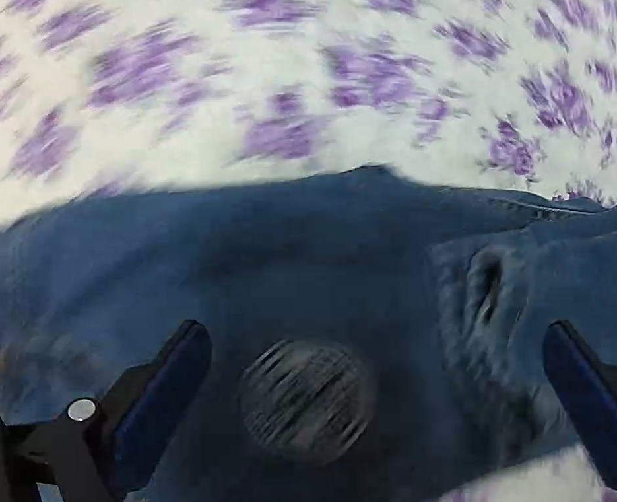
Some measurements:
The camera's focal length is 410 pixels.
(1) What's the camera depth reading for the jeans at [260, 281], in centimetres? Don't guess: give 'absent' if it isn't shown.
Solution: approx. 17.1 cm
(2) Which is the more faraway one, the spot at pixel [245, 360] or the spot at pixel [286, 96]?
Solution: the spot at pixel [286, 96]
